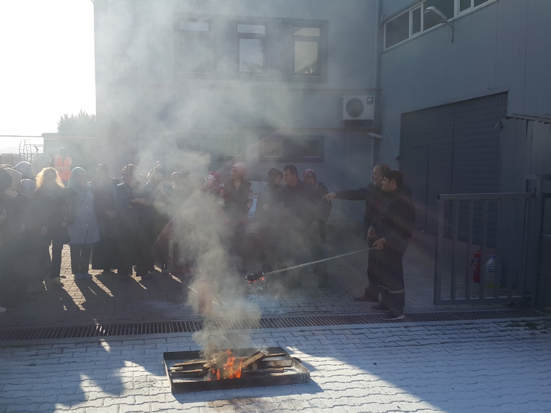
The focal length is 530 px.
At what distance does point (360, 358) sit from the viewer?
4.95 metres

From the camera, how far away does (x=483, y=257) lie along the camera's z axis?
7251 millimetres

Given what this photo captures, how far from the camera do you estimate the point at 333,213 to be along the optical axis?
14.3 meters

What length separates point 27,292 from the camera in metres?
6.91

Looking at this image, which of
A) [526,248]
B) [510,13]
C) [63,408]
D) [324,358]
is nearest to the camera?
[63,408]

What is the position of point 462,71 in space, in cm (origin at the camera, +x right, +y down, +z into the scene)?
(359, -259, 1042)

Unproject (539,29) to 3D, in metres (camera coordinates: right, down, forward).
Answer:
(4.01, -2.70, 8.29)

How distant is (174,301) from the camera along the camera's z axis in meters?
6.79

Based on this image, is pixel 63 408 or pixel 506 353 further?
pixel 506 353

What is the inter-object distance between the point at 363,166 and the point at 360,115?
142cm

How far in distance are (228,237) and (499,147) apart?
196 inches

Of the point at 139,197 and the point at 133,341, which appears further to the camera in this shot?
the point at 139,197

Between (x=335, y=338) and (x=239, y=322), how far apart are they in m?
1.18

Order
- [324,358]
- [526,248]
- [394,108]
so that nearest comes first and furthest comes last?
[324,358] < [526,248] < [394,108]

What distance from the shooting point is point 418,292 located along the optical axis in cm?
765

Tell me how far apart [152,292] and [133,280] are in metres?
0.79

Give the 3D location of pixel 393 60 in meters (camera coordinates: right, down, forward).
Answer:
(2.91, -3.61, 13.35)

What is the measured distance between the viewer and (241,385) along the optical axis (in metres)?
4.19

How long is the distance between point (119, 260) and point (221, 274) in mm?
1669

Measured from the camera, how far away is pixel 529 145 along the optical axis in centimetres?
781

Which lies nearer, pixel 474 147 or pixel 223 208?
pixel 223 208

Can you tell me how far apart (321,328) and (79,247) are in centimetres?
399

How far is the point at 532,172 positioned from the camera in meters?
7.71
